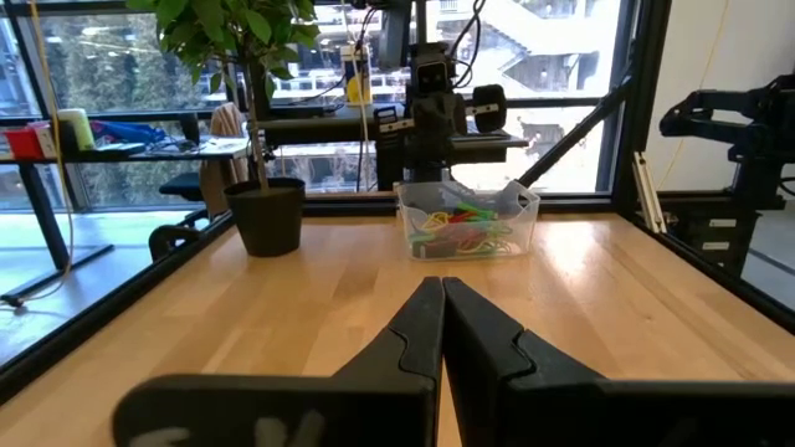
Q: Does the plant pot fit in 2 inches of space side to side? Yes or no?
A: no
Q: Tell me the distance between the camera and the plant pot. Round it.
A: roughly 23 inches
